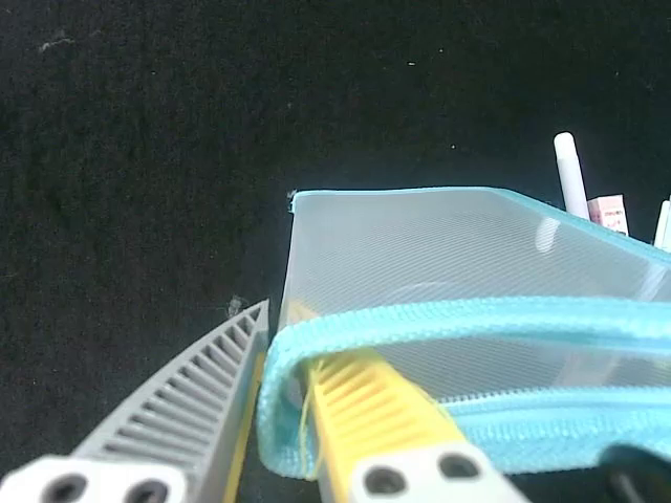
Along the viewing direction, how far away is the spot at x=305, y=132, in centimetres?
30.1
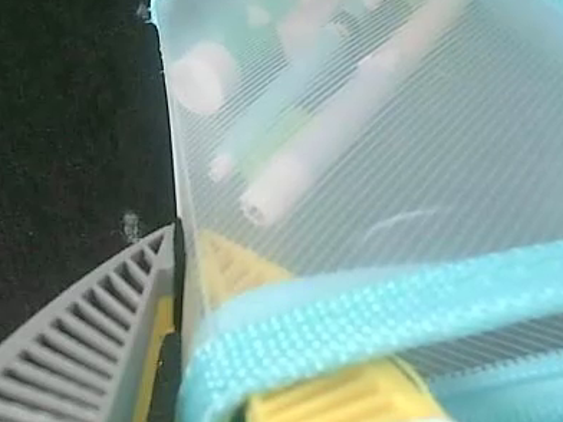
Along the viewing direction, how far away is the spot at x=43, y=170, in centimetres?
28.9
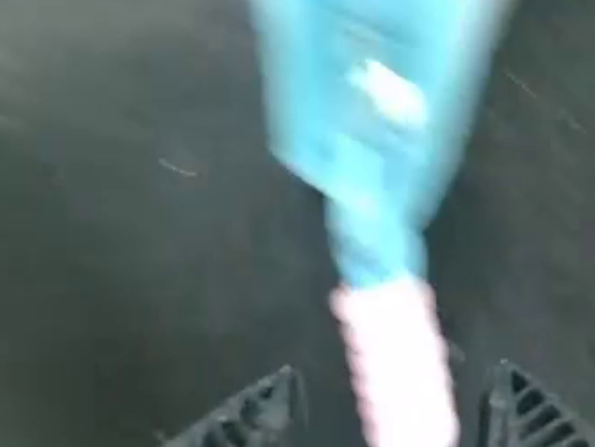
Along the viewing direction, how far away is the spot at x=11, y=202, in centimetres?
17.0
